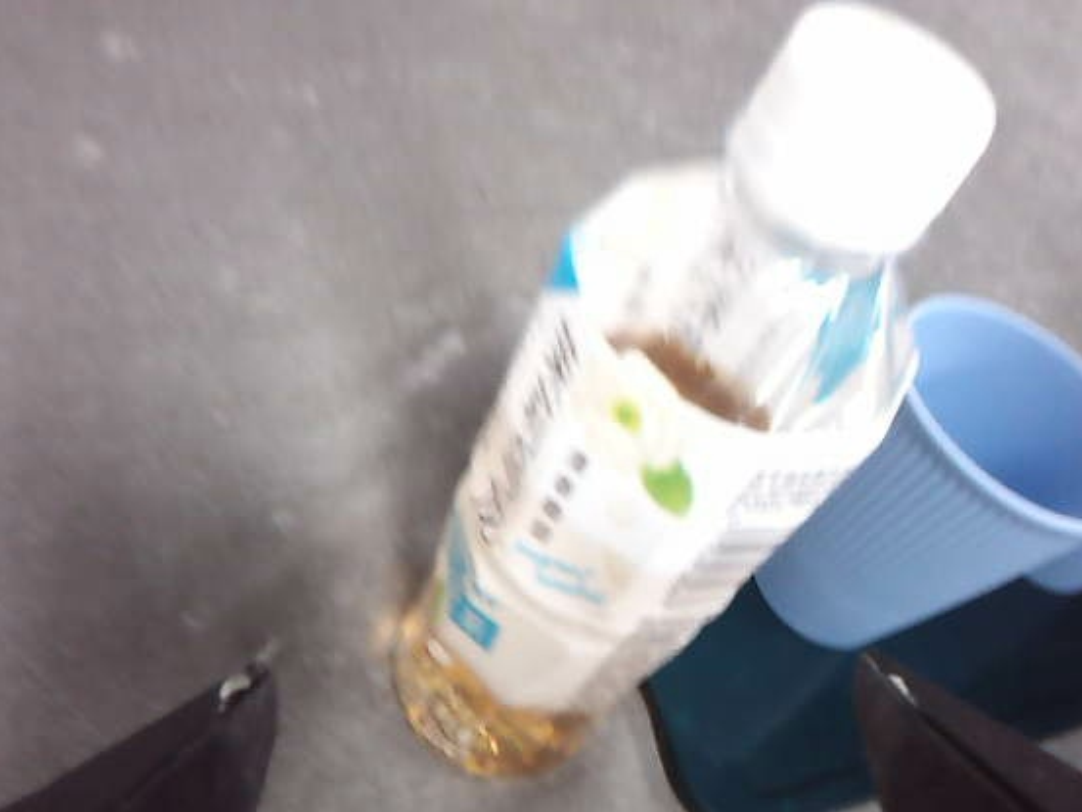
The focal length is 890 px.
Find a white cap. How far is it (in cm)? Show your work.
Location: (863, 126)
Edges: (766, 75), (956, 189)
Span in pixels = sqrt((956 - 766)^2 + (189 - 75)^2) = 222 px
Physical span: about 2.9 cm
Distance = focal length * physical span / span in pixels = 890 * 2.9 / 222 = 11.6 cm
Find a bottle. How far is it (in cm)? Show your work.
Location: (713, 362)
Edges: (556, 269), (811, 509)
Span in pixels = sqrt((811 - 556)^2 + (509 - 269)^2) = 350 px
Physical span: about 5.8 cm
Distance = focal length * physical span / span in pixels = 890 * 5.8 / 350 = 14.7 cm
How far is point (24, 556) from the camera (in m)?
0.25
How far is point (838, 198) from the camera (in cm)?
11.5
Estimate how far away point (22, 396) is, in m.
0.28
